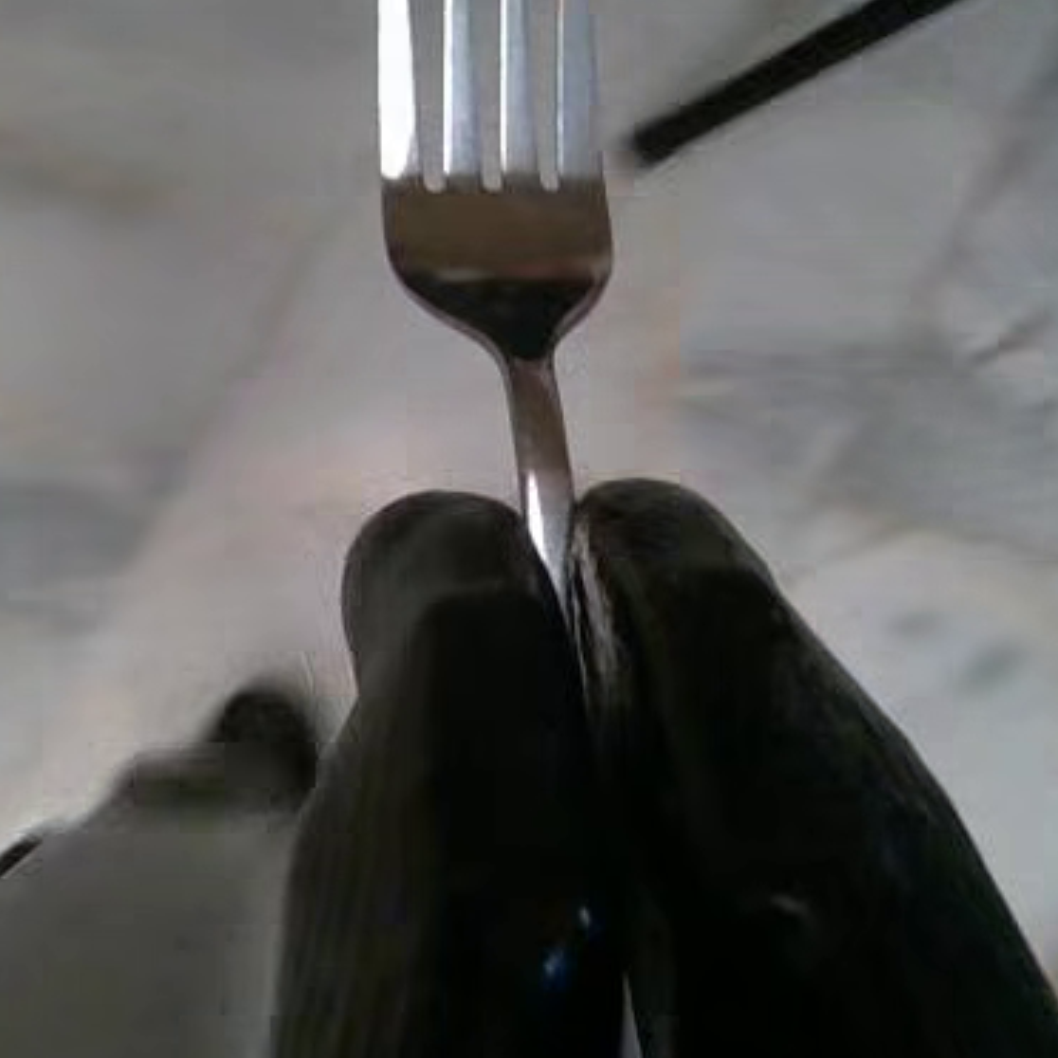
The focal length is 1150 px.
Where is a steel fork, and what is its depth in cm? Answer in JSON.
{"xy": [496, 231], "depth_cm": 11.7}
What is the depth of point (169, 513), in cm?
63.7
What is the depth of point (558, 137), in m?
0.117
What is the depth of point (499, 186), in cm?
11.8
